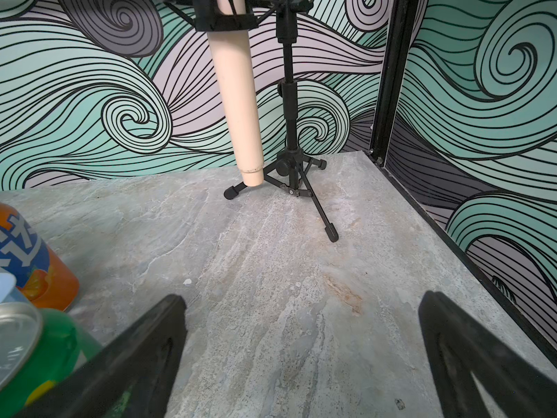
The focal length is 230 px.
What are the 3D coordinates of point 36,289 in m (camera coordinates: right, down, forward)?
(-0.222, 0.070, 0.239)

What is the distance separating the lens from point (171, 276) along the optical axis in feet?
0.973

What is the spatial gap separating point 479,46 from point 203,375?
0.454 meters

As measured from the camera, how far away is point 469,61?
0.940 ft

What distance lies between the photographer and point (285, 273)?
0.287 m

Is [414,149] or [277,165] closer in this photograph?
[277,165]

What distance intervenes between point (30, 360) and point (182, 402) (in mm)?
114

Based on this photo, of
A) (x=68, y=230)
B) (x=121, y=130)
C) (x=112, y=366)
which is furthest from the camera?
(x=121, y=130)

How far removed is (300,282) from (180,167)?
0.352 m

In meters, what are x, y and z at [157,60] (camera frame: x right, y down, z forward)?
(-0.200, -0.232, 0.411)

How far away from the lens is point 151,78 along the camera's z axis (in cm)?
42.2

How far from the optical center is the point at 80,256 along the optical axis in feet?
1.103

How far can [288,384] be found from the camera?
0.630 ft

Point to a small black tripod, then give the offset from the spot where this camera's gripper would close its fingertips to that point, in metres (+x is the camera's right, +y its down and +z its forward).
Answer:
[290,105], offset (0.007, -0.174, 0.205)

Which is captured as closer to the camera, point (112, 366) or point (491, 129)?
point (112, 366)

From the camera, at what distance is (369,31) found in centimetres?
42.4

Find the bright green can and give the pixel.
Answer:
[14,358]

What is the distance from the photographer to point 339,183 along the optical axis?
447 millimetres

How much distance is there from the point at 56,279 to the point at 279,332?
23.0 centimetres
